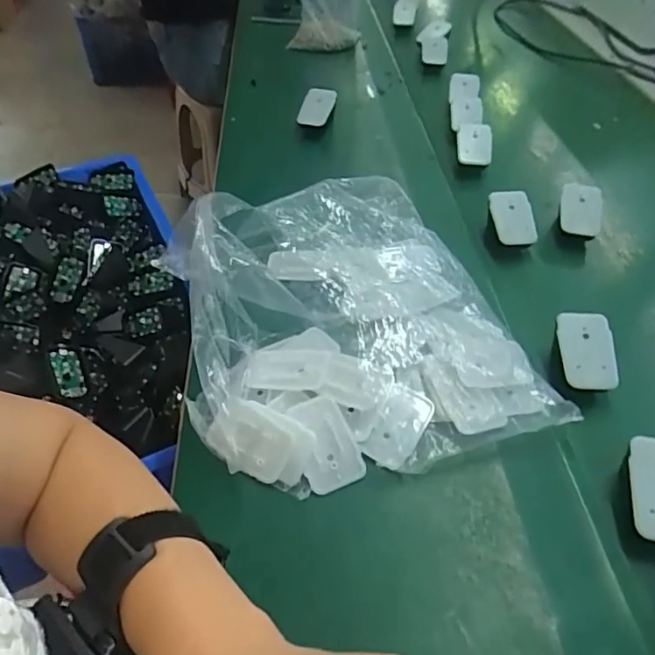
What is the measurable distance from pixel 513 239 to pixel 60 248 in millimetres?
588

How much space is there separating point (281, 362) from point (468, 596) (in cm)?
22.2

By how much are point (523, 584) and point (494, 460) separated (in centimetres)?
9.0

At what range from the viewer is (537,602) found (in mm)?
332

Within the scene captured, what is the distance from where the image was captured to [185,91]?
1388 millimetres

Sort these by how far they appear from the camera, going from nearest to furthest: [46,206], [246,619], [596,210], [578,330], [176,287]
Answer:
[246,619] → [578,330] → [596,210] → [176,287] → [46,206]

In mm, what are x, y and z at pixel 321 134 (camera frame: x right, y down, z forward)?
(-9, -317, 873)

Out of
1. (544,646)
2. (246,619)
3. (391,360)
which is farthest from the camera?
(391,360)

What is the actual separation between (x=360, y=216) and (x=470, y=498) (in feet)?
0.890

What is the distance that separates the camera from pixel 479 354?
0.434 metres

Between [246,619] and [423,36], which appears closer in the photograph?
[246,619]

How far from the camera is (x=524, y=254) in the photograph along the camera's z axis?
1.916 ft

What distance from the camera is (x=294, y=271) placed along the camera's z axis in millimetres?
547

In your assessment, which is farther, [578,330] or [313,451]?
[578,330]

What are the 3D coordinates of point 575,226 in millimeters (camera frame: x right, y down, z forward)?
(261, -106, 560)

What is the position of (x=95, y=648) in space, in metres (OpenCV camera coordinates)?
(-0.108, 0.150, 0.248)

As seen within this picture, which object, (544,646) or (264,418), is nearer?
(544,646)

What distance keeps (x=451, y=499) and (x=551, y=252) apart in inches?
12.96

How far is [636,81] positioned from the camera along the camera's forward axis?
2.565 feet

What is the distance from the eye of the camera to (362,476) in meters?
0.397

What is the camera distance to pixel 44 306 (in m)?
0.680

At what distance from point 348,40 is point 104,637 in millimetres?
845

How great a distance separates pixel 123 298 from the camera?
27.83 inches
